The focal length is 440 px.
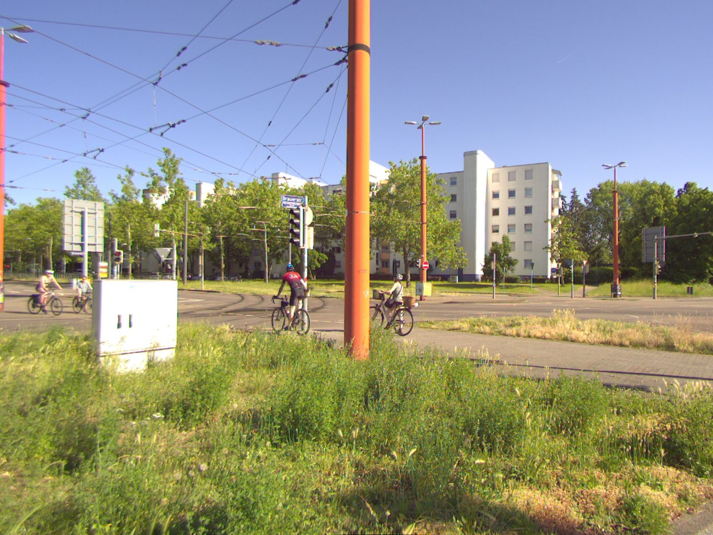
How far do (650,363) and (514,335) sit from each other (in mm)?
3639

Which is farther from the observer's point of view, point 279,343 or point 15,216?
point 15,216

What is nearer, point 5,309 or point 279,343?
point 279,343

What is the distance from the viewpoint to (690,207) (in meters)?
56.1

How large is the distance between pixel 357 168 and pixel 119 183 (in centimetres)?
5210

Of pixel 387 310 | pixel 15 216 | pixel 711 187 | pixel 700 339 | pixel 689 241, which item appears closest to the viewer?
pixel 700 339

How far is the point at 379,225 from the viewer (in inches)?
2057

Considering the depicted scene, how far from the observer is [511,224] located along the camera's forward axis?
70.5 meters

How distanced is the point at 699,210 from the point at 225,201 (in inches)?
2458

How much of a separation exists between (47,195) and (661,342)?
256 feet

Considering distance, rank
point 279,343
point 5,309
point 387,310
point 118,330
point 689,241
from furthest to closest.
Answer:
point 689,241 → point 5,309 → point 387,310 → point 279,343 → point 118,330

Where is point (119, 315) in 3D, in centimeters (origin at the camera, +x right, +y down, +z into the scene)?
(-359, 70, 689)

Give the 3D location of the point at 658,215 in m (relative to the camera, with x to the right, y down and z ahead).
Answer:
(42.89, -7.12, 59.84)

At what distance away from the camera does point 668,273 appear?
182 feet

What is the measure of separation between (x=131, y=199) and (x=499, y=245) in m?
44.1

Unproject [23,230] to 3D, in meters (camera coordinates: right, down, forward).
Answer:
(-51.96, -5.61, 71.93)

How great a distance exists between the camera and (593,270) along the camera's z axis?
6185 cm

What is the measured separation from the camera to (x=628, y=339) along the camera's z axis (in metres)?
9.95

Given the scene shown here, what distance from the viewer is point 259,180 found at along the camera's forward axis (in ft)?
180

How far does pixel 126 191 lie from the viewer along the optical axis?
168 ft

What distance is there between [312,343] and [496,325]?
6218 mm

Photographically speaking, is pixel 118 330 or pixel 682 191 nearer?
pixel 118 330

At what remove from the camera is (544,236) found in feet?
223
